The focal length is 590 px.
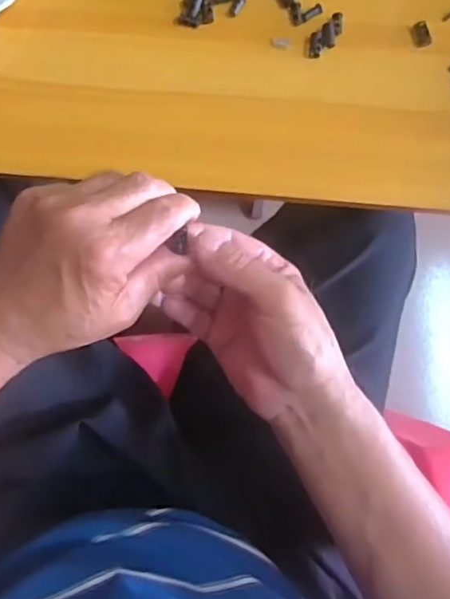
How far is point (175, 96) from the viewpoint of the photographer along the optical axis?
43.8cm

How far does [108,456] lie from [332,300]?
0.213m

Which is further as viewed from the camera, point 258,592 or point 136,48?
point 136,48

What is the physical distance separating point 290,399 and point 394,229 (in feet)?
0.678

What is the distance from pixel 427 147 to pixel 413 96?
0.135ft

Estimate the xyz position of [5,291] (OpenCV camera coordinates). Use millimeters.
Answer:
(-118, -5, 306)

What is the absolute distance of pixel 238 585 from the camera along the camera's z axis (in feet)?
1.228

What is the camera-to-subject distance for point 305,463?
0.358 metres

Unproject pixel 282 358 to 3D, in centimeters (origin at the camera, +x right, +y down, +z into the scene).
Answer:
(3.1, 3.1, 33.7)

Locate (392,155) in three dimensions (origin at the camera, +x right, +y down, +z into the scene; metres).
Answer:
(0.123, -0.109, 0.438)

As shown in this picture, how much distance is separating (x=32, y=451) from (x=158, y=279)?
19.9cm

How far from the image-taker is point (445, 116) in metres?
0.440

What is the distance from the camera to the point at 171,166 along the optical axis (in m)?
0.442

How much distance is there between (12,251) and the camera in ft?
1.013

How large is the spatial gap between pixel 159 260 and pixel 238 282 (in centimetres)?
4.7

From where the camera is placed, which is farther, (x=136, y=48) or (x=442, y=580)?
(x=136, y=48)

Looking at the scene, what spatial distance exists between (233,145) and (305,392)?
0.646 feet

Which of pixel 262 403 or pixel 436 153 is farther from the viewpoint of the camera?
pixel 436 153

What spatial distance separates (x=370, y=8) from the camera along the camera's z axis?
44.0cm

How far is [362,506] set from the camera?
35.2 cm

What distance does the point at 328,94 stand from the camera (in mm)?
434
